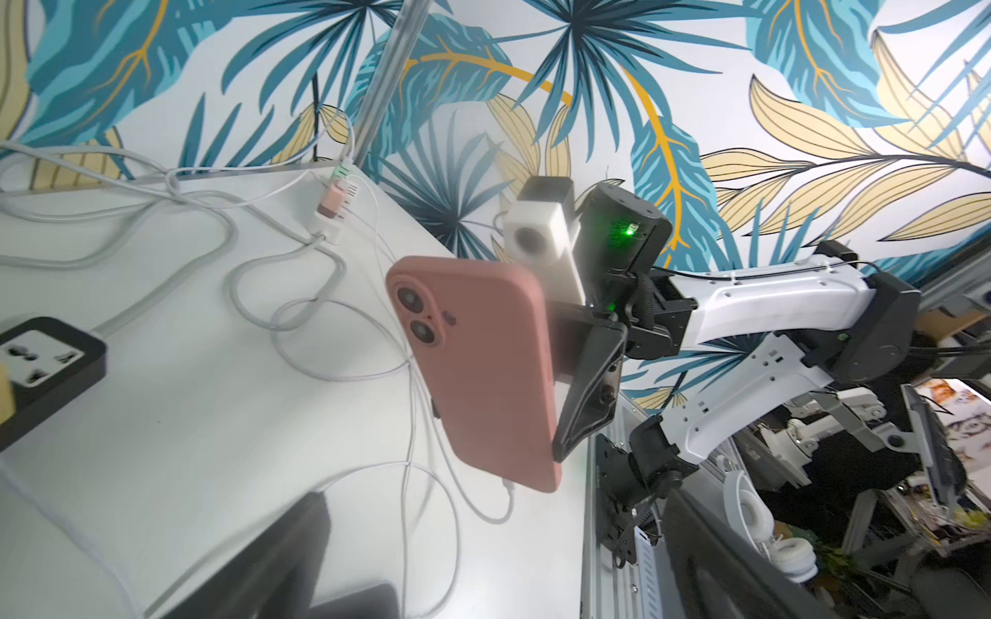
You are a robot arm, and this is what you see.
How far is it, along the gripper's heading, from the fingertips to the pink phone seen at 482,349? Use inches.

approximately 2.9 inches

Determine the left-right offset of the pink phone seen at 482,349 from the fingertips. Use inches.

0.2 inches left

